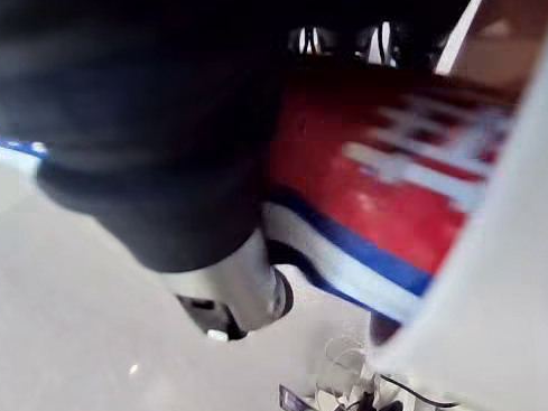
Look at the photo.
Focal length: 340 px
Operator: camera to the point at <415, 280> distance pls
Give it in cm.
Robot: 6.1cm or so.
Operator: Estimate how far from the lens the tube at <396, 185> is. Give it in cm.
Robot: I'd say 6.2cm.
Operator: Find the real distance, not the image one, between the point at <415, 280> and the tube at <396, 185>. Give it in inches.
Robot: Looks like 0.7in.
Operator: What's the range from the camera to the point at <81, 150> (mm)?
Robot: It's 58mm away.
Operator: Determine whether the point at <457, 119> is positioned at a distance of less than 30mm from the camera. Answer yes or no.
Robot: No.
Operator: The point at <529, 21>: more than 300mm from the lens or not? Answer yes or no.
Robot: No.
